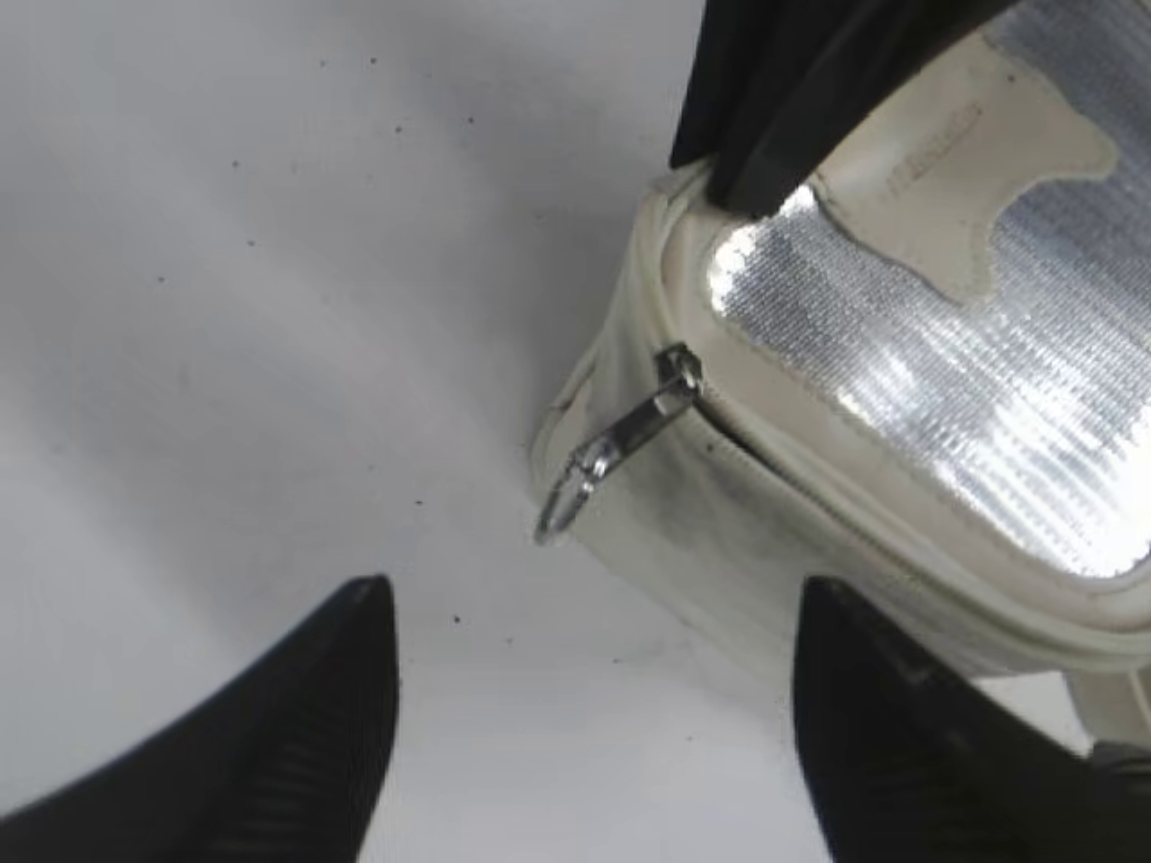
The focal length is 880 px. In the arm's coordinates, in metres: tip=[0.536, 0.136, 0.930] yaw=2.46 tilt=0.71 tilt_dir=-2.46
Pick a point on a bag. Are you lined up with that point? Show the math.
Bag: pixel (876, 385)
Where the gripper would land if lowered vertically: (488, 681)
Gap right in the image ≈ 0.067 m
Gap up in the image ≈ 0.058 m
Image right, in the arm's axes = (cos(yaw), sin(yaw)) = (cos(2.46), sin(2.46)) = (-0.777, 0.630)
Image up, in the arm's axes = (-sin(yaw), cos(yaw)) = (-0.630, -0.777)
Move = gap right × image right + gap up × image up = 0.067 × (-0.777, 0.630) + 0.058 × (-0.630, -0.777) = (-0.089, -0.003) m
New position = tip + move = (0.536, 0.136) + (-0.089, -0.003) = (0.447, 0.133) m
Length of the move = √((-0.089)² + (-0.003)²) = 0.089 m
Lined up (within 0.02 m)? 0.089 ≥ 0.02, so no
